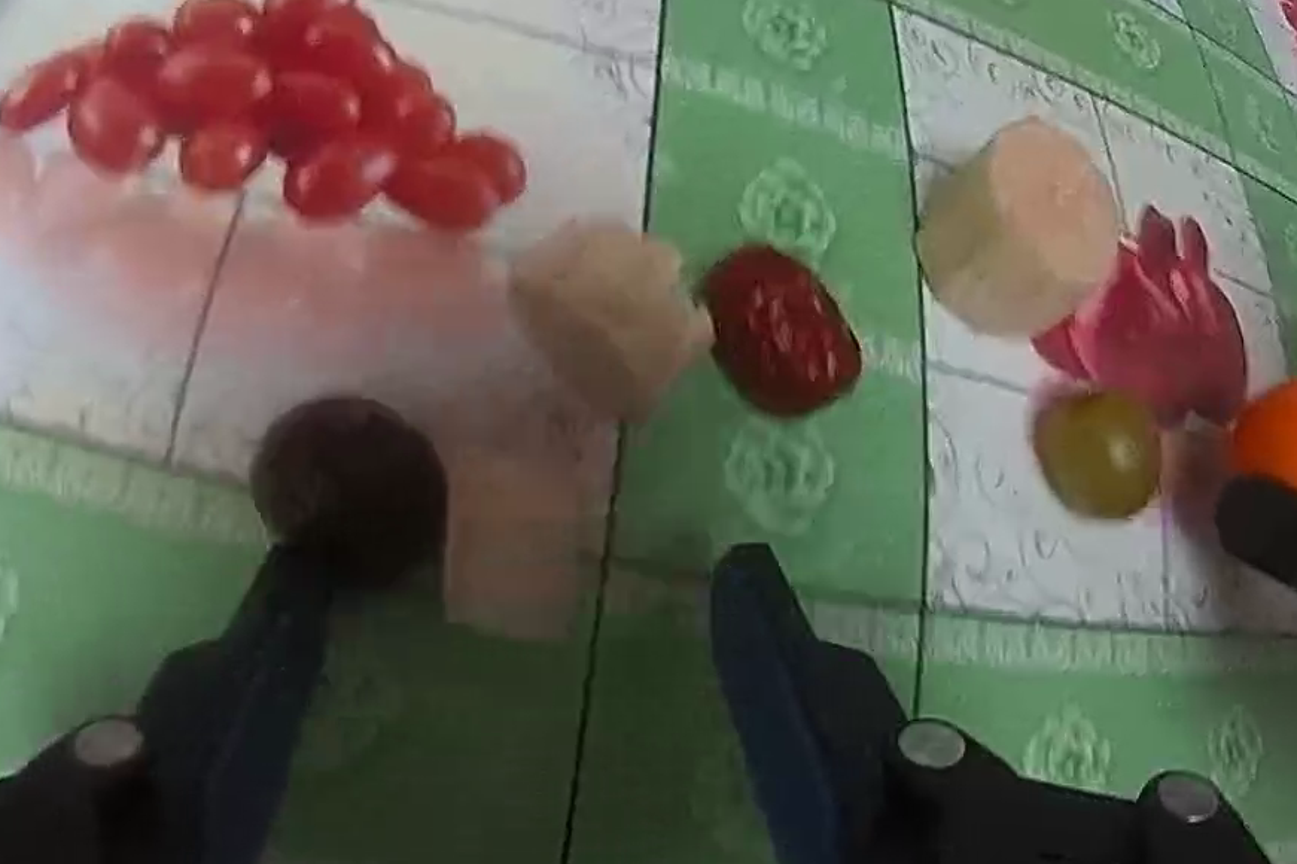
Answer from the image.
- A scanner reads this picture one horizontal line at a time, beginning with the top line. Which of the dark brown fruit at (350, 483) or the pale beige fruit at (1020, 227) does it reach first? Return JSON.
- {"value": "the pale beige fruit"}
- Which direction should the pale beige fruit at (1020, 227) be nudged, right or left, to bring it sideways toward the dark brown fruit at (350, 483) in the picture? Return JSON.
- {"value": "left"}
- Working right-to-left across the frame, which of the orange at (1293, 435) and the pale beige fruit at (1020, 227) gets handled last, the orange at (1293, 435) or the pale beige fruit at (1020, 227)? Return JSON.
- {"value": "the pale beige fruit"}
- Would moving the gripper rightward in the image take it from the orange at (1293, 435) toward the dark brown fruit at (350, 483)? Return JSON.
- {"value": "no"}
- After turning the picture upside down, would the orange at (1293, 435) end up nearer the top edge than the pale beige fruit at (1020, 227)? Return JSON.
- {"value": "yes"}
